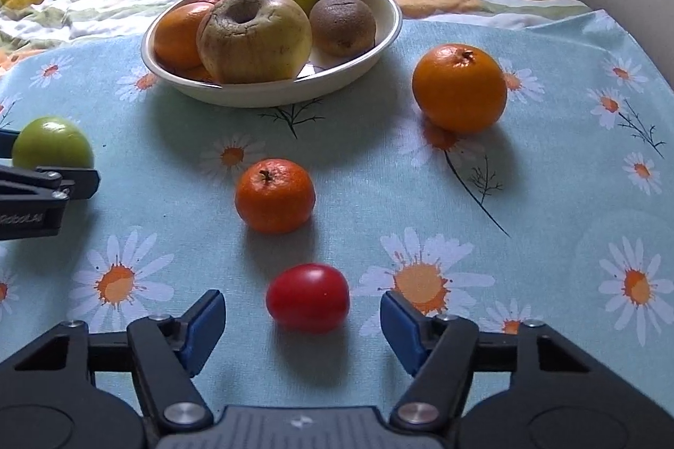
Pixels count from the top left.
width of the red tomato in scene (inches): 1.4
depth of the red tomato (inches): 6.1
